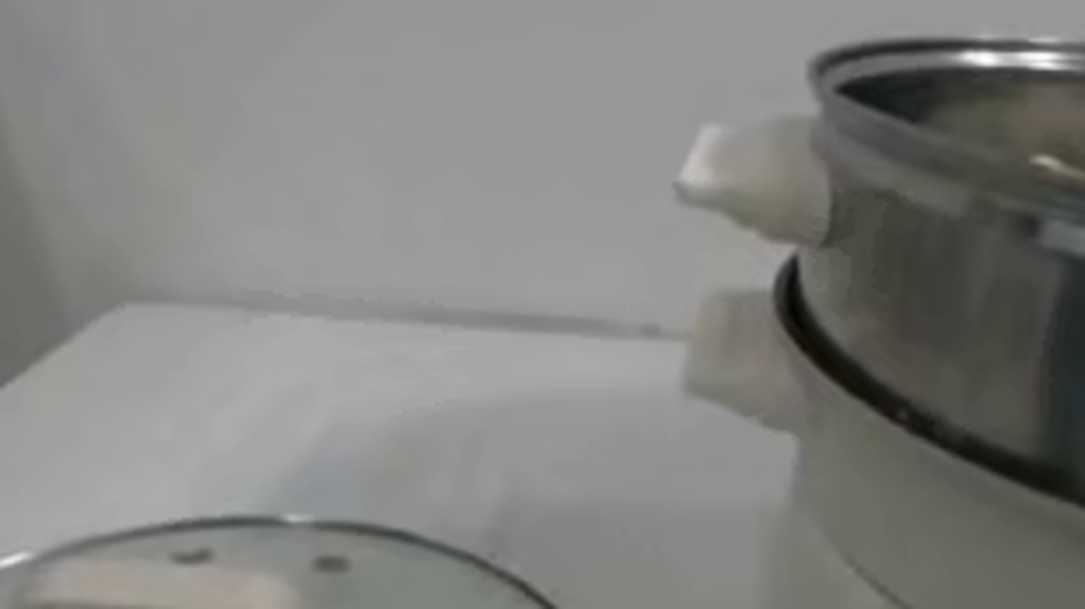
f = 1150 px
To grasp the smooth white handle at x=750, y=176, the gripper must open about 4 cm.
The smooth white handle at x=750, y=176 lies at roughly 33 cm from the camera.
